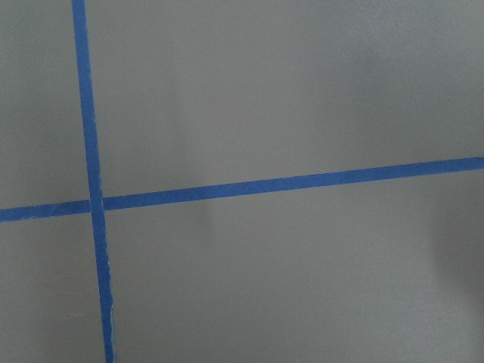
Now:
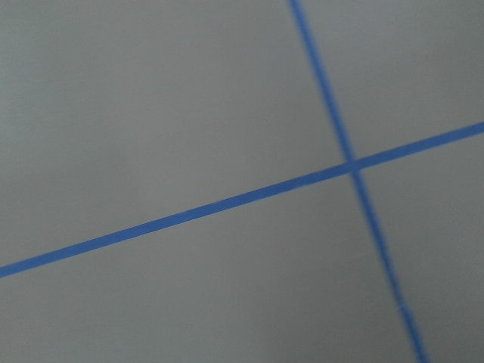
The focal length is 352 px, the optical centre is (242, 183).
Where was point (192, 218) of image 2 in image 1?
out of view
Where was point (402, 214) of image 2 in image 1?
[193, 264]
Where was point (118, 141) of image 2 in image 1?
out of view
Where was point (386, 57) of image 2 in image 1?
[208, 76]
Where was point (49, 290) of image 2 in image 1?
out of view
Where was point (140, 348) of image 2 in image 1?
out of view
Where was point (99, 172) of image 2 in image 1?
out of view
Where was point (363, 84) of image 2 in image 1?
[175, 103]
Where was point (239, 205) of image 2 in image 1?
[3, 222]
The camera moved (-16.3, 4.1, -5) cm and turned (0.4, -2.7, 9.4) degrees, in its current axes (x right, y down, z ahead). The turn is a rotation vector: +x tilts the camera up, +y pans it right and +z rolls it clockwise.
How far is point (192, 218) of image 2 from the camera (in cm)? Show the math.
Match in image 1: out of view, so can't triangulate
Estimated depth ≈ 33.1 cm
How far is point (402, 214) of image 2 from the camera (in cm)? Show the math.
Match in image 1: (193, 264)
Lens distortion: small
Corrected for the turn = (193, 264) rotated by (-0.4, 2.7, -9.4) degrees = (224, 272)
Parallax in x = 224 − 402 = -178 px
Pixels from centre = 224 − 242 = -18 px
Depth = (focal length × move right − pixels from centre × move ahead) ÷ parallax = (352 × (-16.3) − (-18) × (-5)) ÷ (-178) = (-5737.6 − 90) ÷ (-178) = -5827.6 ÷ (-178) = 32.7 cm
